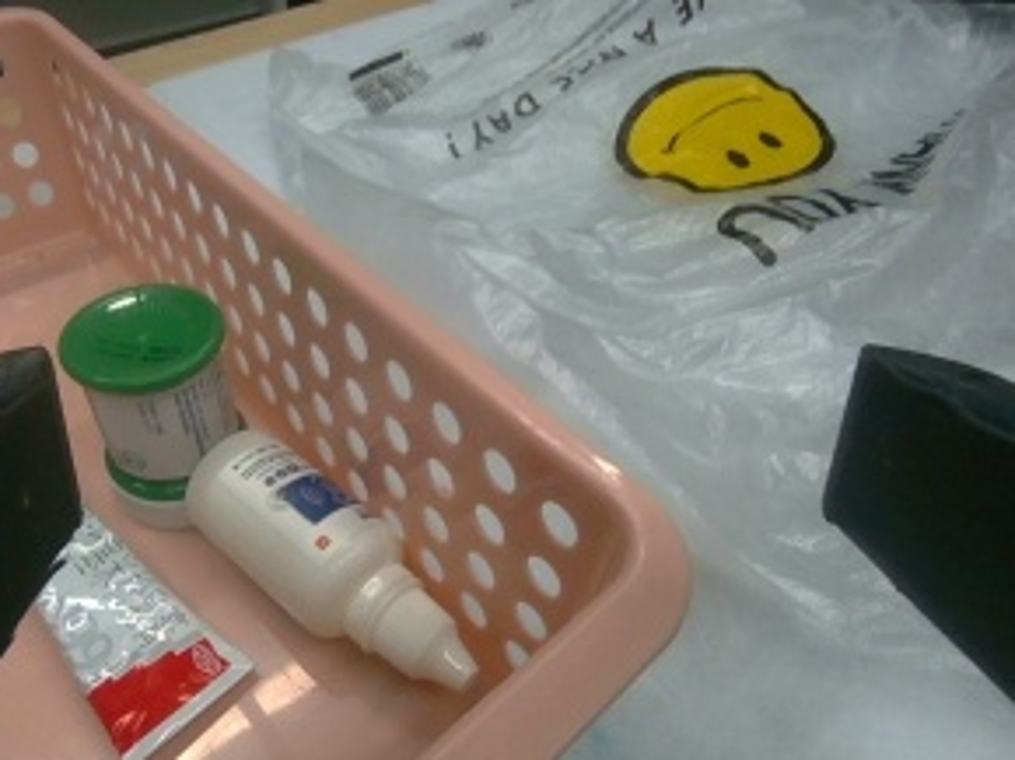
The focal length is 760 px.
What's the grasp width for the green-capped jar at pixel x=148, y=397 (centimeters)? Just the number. 3.3
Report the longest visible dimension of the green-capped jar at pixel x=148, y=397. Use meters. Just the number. 0.047
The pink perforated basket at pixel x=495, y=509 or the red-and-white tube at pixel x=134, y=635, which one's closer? pink perforated basket
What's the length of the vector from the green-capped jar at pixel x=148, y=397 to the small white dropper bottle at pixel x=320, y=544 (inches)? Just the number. 2.1
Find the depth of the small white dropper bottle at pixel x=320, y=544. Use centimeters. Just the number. 17.1
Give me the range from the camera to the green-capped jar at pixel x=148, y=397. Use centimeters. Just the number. 17.7
